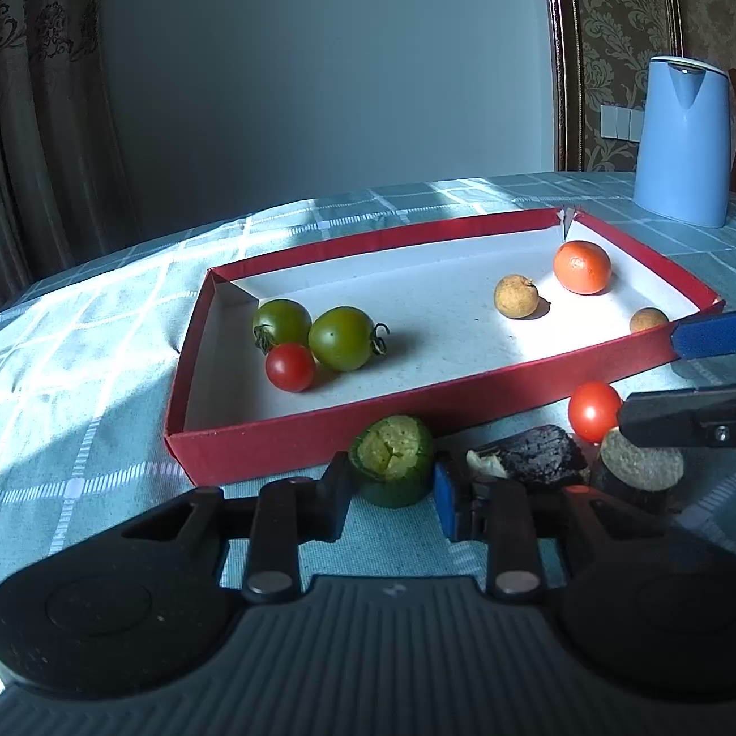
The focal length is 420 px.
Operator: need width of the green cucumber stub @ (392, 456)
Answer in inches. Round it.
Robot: 1
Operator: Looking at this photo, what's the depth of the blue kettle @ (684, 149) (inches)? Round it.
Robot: 16
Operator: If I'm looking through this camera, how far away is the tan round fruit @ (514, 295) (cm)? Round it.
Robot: 25
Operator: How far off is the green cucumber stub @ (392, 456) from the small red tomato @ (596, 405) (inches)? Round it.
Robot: 4
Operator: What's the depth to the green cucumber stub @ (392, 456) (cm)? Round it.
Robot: 15
